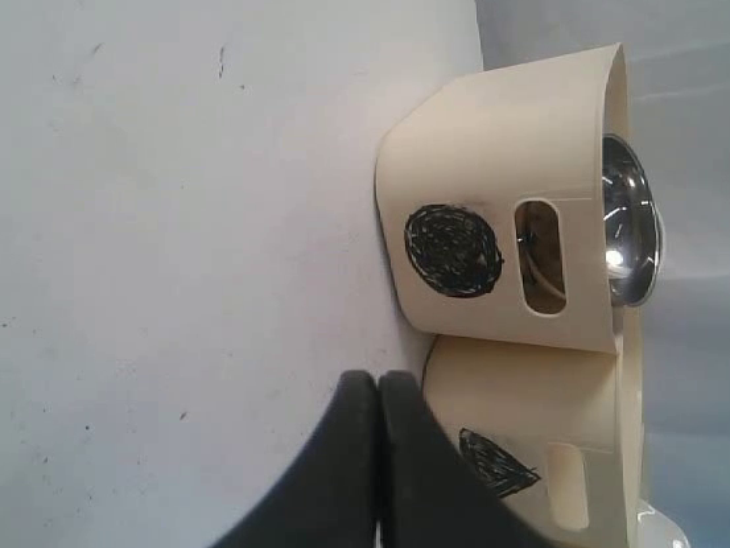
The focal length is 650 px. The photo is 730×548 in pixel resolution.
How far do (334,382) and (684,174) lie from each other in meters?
0.528

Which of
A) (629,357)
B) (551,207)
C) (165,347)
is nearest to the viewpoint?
(165,347)

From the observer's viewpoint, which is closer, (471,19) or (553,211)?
(553,211)

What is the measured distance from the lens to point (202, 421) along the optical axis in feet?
0.887

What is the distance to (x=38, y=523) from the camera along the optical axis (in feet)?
0.667

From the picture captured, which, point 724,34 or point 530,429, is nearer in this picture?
point 530,429

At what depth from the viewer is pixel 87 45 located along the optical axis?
0.218 meters

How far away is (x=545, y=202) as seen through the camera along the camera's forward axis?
1.194ft

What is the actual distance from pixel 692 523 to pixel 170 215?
0.910 m

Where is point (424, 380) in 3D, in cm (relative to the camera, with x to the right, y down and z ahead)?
(4.5, 8.1, 49.6)

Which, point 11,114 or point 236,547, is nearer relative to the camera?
point 236,547

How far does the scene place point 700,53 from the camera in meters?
0.655

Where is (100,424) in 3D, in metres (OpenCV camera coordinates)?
(-0.089, 0.051, 0.224)

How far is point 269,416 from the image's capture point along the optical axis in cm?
31.4

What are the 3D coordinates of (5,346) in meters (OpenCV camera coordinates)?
(-0.104, 0.021, 0.193)

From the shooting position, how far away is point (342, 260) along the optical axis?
381 millimetres

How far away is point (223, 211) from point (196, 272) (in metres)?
0.032

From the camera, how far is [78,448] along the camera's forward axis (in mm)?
216

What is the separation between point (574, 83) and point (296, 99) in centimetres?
17.9

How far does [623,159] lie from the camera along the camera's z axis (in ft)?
1.486

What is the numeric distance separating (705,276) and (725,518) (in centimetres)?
35.5

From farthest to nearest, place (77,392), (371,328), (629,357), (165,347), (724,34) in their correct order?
(724,34)
(629,357)
(371,328)
(165,347)
(77,392)

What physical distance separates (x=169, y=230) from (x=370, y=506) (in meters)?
0.193
